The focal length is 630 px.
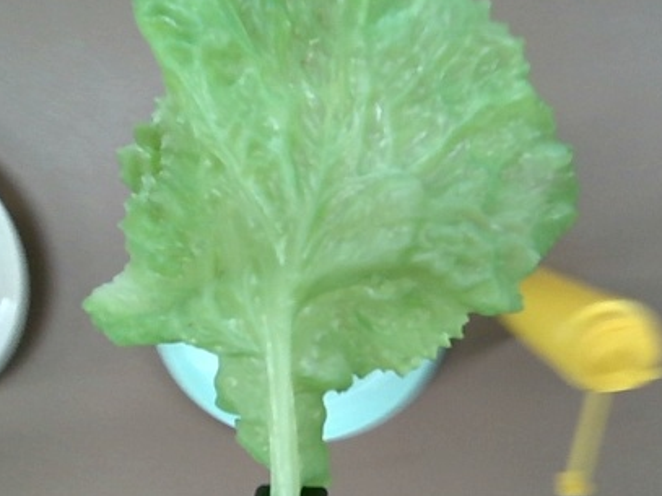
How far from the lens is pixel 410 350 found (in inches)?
6.19

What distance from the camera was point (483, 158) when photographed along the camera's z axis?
146mm

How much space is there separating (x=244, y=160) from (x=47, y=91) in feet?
1.152

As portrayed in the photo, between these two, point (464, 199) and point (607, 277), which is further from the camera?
point (607, 277)

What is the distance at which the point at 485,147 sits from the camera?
0.479 ft

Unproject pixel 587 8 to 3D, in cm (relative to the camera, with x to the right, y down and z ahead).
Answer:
(17.0, -15.7, 42.4)

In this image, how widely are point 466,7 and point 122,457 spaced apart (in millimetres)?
429

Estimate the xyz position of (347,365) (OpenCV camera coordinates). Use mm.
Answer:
(4, 29, 153)

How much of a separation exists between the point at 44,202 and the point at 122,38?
124 mm

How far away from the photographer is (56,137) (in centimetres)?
43.5

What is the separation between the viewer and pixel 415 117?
143 mm

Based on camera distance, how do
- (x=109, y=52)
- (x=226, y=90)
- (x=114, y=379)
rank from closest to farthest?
(x=226, y=90) < (x=109, y=52) < (x=114, y=379)

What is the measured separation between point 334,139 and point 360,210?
0.017 meters

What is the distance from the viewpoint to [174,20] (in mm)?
135

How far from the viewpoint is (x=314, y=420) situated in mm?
153

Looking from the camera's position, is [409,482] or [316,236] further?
[409,482]

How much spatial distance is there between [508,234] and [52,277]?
0.384m

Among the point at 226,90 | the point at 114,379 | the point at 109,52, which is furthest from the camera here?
the point at 114,379

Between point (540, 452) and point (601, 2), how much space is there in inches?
12.62

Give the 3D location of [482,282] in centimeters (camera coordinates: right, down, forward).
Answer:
(3.6, 0.8, 14.8)

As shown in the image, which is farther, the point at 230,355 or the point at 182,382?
the point at 182,382

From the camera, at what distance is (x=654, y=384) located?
0.458m

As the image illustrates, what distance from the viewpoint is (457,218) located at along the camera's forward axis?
0.145m
